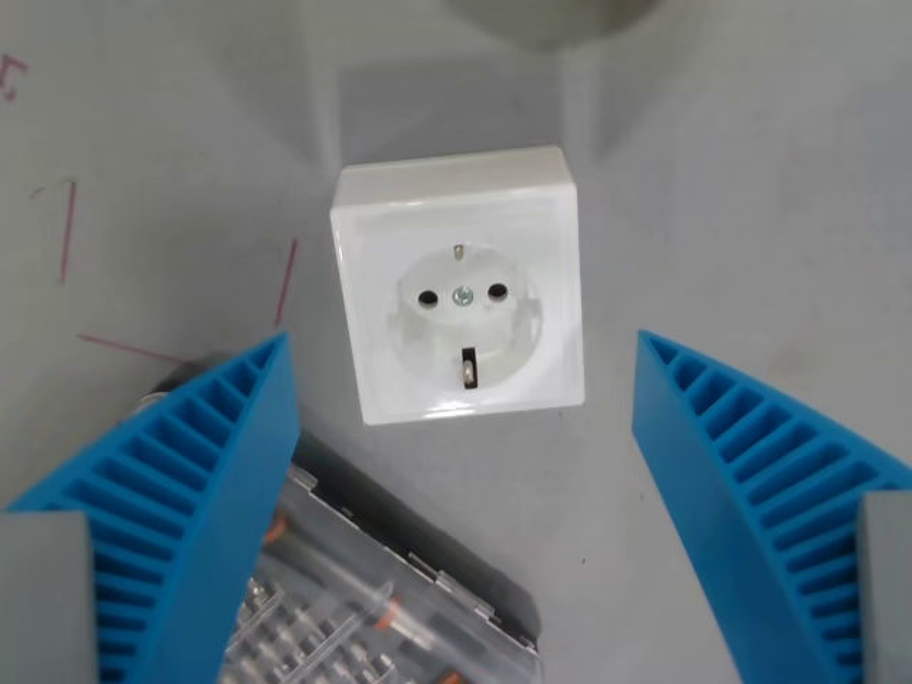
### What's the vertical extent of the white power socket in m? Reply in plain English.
It's 0.049 m tall.

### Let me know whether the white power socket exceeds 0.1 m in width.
no

